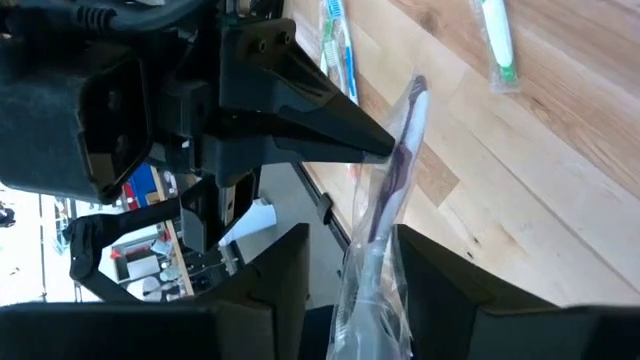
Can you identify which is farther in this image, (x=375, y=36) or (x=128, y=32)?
(x=375, y=36)

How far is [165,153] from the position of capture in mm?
149

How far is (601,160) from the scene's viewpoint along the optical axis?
21.1cm

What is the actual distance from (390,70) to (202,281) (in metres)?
3.330

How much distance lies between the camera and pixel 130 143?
0.127 meters

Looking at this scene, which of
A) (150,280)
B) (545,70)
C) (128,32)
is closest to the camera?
(128,32)

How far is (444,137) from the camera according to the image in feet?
1.035

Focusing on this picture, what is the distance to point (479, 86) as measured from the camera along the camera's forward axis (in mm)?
272

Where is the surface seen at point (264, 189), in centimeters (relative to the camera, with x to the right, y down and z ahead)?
(-58.8, 8.7, 346.2)

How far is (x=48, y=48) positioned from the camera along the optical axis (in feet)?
0.316

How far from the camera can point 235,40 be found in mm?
119

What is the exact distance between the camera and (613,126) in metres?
0.202

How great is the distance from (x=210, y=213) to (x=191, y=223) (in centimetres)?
1.2

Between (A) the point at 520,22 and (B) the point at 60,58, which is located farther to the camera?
(A) the point at 520,22

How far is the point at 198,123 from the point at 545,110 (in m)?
0.236

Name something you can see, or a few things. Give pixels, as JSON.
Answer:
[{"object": "clear wrapper", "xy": [401, 171]}]

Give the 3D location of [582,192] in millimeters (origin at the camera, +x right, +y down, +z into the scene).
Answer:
(184, 8, 225)

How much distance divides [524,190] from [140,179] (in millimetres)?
3751
